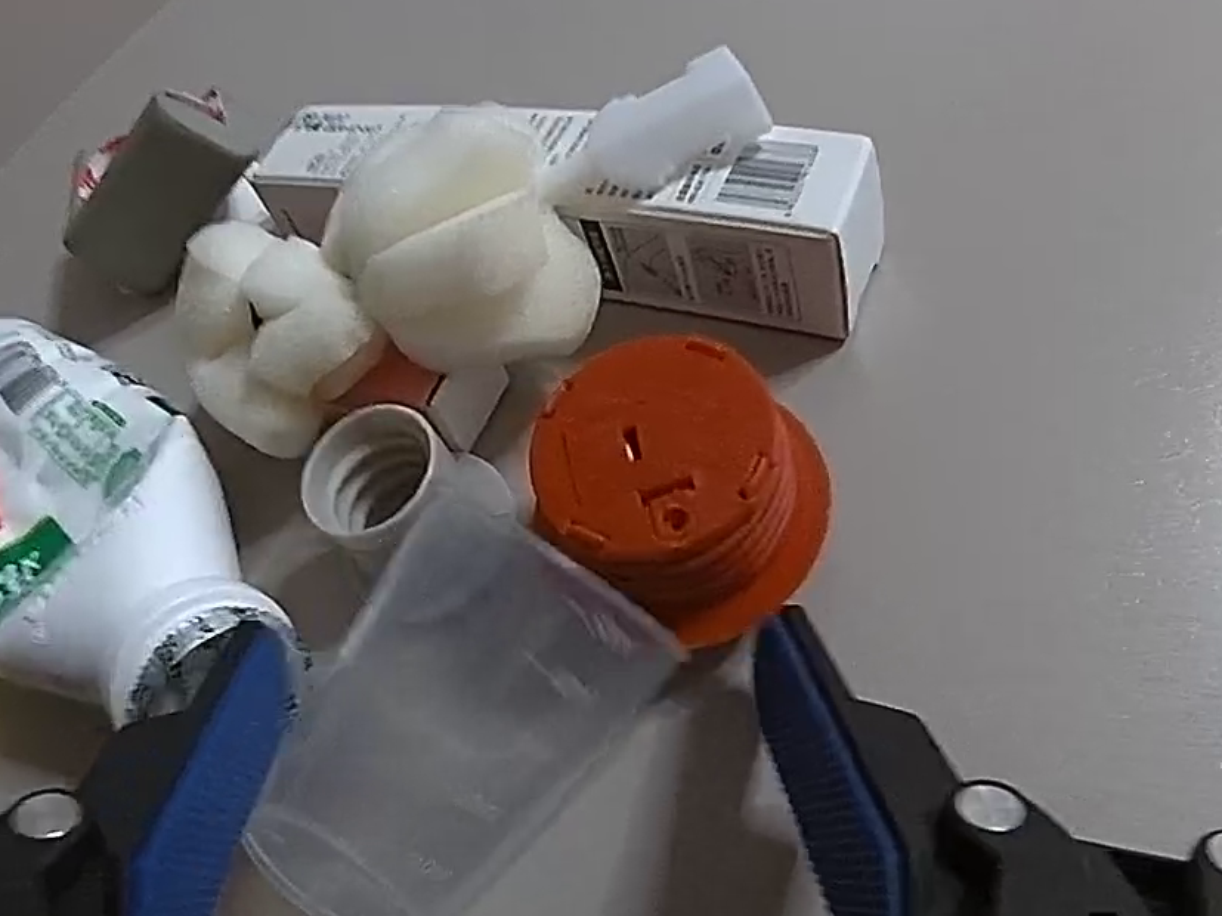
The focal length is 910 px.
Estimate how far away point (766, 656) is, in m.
0.110
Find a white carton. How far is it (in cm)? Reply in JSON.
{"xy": [738, 238], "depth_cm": 14.7}
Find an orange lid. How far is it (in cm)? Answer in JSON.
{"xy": [678, 504], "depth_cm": 11.4}
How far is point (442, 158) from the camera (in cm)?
14.4
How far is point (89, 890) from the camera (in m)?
0.066
